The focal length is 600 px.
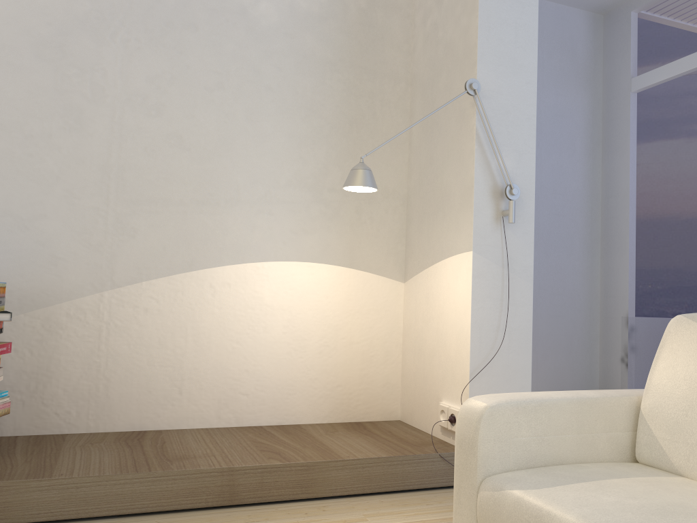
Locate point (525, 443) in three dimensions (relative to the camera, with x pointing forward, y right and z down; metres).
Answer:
(1.77, 0.52, 0.53)

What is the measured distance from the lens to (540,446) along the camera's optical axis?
1.79 m

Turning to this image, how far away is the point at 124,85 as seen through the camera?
2.98 m

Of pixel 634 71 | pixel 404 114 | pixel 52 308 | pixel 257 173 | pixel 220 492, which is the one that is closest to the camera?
pixel 220 492

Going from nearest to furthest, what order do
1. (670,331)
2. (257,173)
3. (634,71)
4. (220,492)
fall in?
(670,331) < (220,492) < (257,173) < (634,71)

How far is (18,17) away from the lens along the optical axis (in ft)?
9.27

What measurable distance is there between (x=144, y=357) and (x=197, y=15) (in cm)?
177

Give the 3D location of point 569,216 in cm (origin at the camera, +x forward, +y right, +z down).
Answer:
(542, 198, -41)

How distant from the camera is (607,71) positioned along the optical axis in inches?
219

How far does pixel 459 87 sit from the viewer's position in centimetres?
303

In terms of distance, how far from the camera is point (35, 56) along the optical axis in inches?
112

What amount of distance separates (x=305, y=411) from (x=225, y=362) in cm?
51

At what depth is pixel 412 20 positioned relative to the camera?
358cm

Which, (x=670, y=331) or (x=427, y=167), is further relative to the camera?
(x=427, y=167)

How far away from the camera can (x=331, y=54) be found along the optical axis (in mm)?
3385

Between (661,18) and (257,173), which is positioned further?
(661,18)

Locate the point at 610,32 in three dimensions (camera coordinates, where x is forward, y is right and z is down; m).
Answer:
(5.57, 2.42, -2.11)

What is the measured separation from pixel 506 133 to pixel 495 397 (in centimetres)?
156

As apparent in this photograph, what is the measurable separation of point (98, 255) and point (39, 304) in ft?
1.11

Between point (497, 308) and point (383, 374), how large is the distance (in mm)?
856

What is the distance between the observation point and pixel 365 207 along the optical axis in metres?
3.42

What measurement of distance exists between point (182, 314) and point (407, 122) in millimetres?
1678

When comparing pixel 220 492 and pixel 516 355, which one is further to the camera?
pixel 516 355
